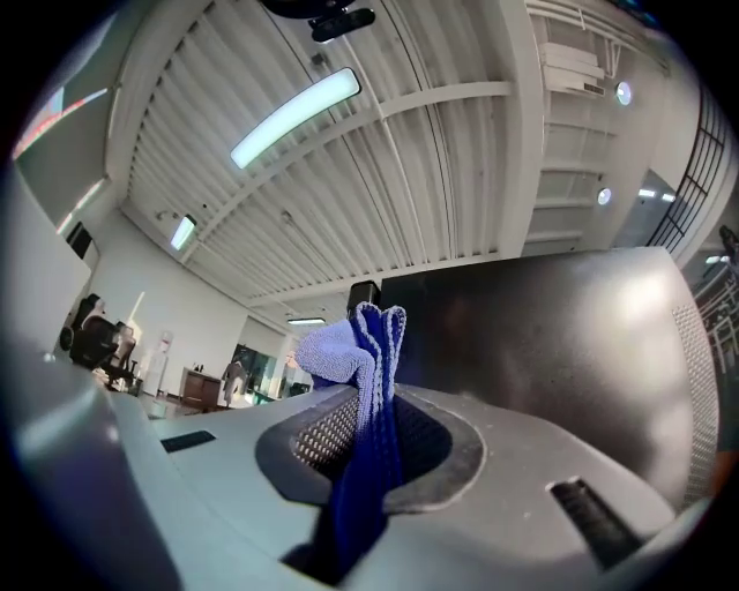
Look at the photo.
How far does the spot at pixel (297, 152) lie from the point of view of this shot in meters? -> 1.25 m
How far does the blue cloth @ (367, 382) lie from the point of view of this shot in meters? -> 0.09 m
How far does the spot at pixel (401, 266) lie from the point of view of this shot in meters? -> 2.64 m
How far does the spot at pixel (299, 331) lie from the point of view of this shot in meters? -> 5.39 m
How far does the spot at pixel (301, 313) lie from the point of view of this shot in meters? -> 4.50 m
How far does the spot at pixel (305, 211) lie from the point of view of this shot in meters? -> 1.93 m
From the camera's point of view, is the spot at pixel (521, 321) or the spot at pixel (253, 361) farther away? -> The spot at pixel (253, 361)
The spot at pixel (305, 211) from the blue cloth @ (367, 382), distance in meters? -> 2.32 m
